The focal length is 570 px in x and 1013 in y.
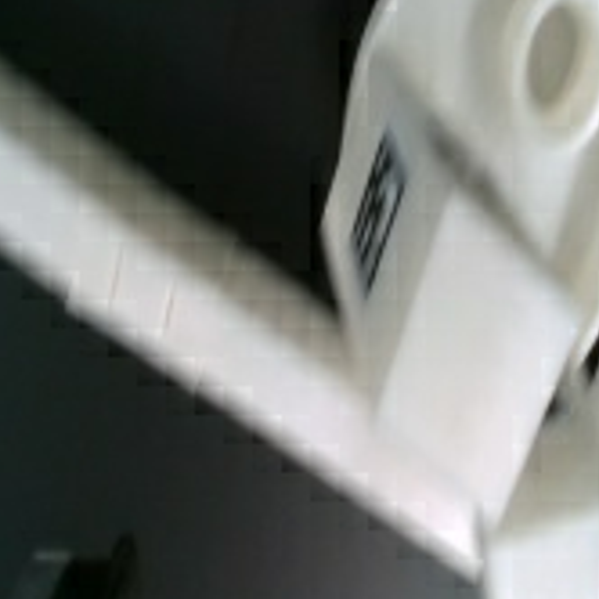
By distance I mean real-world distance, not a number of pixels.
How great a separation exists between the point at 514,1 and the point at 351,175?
7.2cm

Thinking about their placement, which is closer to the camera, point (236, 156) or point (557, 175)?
point (557, 175)

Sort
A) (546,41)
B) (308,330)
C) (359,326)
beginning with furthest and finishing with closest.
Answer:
(308,330) > (546,41) > (359,326)

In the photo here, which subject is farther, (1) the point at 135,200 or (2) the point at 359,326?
(1) the point at 135,200

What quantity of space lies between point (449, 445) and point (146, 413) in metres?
0.167

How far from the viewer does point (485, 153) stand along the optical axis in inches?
8.08

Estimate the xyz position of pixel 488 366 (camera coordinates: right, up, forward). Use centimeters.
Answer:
(4.2, -0.8, 12.4)

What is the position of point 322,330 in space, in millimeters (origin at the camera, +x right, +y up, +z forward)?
(9, -7, 227)

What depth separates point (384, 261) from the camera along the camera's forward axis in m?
0.138

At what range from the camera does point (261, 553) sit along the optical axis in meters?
0.270

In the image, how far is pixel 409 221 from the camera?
131 millimetres

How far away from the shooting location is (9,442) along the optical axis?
0.894 feet

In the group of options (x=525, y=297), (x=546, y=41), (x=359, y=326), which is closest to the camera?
(x=525, y=297)

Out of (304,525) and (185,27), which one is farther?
(304,525)

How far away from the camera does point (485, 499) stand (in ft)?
0.429

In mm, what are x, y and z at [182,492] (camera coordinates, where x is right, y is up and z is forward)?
(-54, -50, 268)

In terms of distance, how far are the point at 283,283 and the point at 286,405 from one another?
0.033 m

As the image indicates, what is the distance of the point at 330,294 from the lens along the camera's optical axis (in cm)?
23.7

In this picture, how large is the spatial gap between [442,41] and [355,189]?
60 mm

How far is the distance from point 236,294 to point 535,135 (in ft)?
0.365

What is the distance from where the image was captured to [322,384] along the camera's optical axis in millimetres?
212

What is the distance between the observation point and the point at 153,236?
0.213 meters

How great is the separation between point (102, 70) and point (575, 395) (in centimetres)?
18.3
